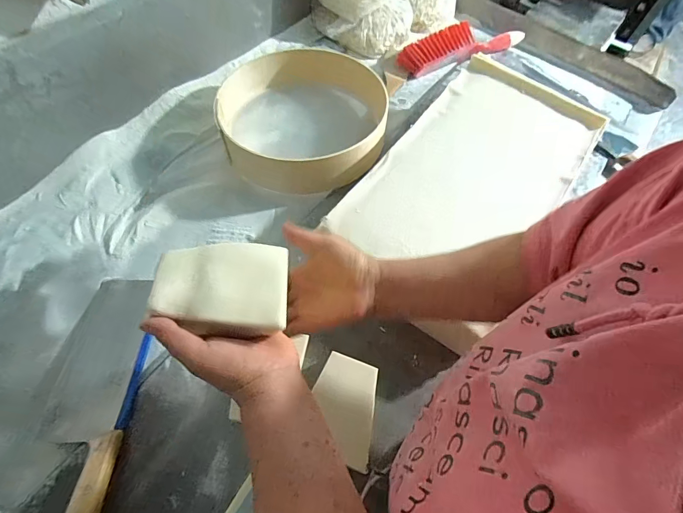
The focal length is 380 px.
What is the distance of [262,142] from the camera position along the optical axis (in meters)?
0.688

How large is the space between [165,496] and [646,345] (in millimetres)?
462

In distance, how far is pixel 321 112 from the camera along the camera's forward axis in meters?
0.736

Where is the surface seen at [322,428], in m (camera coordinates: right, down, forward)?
(-0.015, 0.137, 0.305)

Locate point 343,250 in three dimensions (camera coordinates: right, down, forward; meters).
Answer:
(0.002, -0.006, 0.393)

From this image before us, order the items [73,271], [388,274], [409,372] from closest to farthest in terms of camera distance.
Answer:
[388,274] < [409,372] < [73,271]

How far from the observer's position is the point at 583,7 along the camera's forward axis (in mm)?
1597

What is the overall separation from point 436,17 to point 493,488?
0.965m

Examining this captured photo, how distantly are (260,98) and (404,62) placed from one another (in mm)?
318

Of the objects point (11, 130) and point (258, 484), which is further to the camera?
point (11, 130)

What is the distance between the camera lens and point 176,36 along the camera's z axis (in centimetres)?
68.8

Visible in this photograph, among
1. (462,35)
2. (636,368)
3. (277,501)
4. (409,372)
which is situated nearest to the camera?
(636,368)

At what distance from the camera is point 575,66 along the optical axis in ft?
2.836

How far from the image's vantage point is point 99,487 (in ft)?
1.300

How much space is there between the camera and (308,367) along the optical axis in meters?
0.497

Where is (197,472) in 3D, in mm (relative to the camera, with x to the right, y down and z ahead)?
(-163, 243, 432)

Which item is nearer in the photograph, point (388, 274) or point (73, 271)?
point (388, 274)

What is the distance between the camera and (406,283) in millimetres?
375

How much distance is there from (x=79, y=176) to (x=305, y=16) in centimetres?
61.2

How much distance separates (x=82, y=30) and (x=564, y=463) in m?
0.740

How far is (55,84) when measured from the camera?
0.564m

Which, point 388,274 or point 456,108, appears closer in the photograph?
point 388,274

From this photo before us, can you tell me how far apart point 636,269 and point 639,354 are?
0.056m
